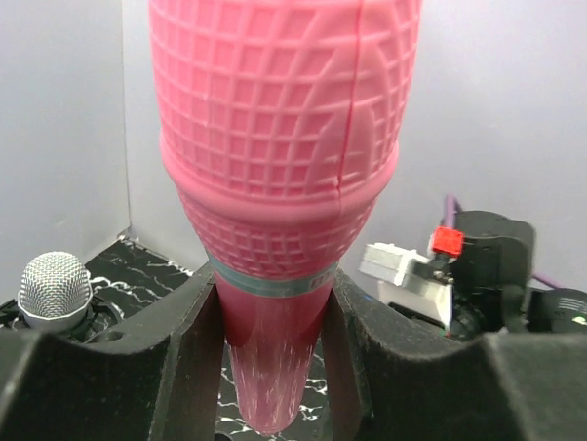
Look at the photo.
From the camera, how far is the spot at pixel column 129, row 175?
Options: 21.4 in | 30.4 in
30.4 in
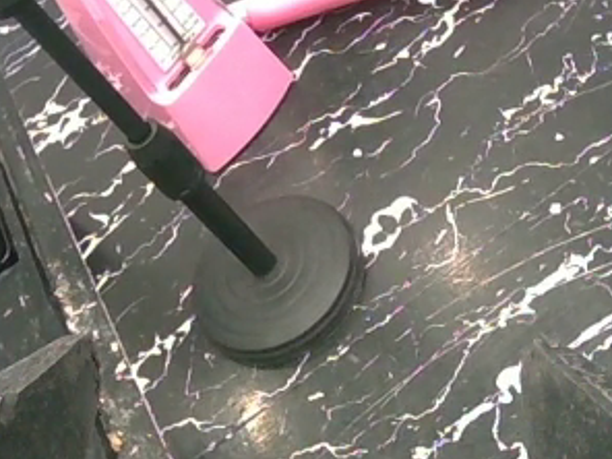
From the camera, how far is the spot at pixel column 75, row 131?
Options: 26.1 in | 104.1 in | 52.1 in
26.1 in
